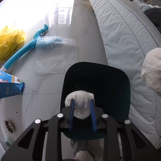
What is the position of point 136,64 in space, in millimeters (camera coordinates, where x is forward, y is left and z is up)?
(189, -174, 51)

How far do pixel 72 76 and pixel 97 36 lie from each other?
57.5 cm

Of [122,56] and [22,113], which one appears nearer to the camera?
[122,56]

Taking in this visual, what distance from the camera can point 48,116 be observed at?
40.1cm

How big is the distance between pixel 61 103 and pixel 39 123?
11.0 cm

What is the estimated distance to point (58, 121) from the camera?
0.069 metres

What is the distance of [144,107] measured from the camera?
0.154 metres

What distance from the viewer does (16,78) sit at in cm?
35.2

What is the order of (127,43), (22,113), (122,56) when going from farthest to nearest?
(22,113), (122,56), (127,43)

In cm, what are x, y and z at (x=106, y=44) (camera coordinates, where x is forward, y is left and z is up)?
(33.7, -12.9, 18.2)

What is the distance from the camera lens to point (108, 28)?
292mm

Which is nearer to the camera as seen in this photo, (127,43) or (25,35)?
(127,43)

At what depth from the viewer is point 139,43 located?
168mm

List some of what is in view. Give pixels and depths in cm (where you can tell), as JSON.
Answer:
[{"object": "pale tiled floor", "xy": [46, 99], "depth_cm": 41.8}, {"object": "crumpled yellow plastic bag", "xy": [7, 43]}, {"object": "blue food packet", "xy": [2, 84]}, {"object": "dark bin", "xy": [95, 86]}, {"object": "bed", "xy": [126, 43], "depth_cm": 21.3}, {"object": "white balled sock", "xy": [80, 105], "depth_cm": 11.5}]

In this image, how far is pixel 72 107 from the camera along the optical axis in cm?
9.8

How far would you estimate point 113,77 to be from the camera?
0.781ft

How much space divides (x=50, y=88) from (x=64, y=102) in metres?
0.299

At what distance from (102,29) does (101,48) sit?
22.8cm
